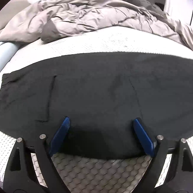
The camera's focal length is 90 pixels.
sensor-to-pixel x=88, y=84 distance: 6.3 in
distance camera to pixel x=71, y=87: 6.2 in
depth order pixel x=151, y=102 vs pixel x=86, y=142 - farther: Pixel x=151, y=102
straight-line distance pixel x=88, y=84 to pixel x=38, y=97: 3.9 in
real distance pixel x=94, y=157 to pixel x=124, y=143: 1.7 in
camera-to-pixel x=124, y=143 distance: 4.1 in
